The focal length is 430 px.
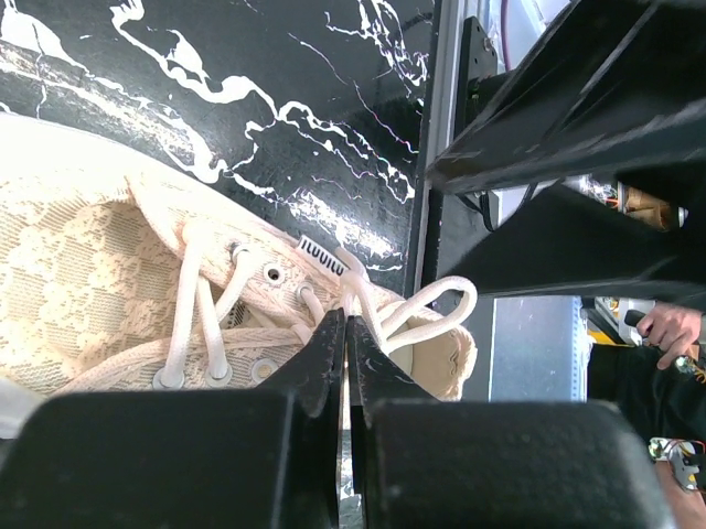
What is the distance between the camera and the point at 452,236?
0.392 m

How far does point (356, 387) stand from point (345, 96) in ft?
0.809

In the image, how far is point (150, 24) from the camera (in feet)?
0.609

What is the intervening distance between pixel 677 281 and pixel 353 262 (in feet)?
0.394

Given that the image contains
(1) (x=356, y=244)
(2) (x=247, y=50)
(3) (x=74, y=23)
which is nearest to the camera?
(3) (x=74, y=23)

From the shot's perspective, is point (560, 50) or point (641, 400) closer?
point (560, 50)

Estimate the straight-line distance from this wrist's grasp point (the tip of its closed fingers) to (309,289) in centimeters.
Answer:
2.7

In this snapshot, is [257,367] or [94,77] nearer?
[257,367]

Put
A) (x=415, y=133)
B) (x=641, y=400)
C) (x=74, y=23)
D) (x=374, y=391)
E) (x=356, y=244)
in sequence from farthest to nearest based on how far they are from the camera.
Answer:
1. (x=641, y=400)
2. (x=415, y=133)
3. (x=356, y=244)
4. (x=74, y=23)
5. (x=374, y=391)

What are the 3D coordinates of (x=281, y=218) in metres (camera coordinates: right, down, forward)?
(-0.040, -0.028, 0.239)

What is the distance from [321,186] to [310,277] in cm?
10.9

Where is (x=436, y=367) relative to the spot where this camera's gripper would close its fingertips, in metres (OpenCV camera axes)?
(0.045, 0.034, 0.080)

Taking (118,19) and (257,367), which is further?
(118,19)

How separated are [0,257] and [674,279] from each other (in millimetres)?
208

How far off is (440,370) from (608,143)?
141mm

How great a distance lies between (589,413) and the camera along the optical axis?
0.035 m

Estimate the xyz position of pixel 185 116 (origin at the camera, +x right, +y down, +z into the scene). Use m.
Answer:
(-0.078, -0.070, 0.197)

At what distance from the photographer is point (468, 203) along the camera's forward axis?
0.414 meters

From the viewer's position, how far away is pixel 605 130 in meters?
0.118

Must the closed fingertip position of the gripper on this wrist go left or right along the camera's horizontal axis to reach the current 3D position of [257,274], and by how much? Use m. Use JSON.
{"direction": "left", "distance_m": 0.033}

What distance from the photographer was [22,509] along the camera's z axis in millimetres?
29

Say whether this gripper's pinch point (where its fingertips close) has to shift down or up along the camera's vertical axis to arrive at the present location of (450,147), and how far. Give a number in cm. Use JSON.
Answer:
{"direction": "up", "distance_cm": 5.8}

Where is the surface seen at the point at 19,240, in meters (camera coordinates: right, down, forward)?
(-0.086, -0.007, 0.110)

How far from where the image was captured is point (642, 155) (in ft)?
0.376

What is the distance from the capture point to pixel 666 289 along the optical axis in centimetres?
15.7

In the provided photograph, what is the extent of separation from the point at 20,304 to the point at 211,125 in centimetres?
12.6

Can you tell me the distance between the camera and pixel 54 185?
0.112 meters
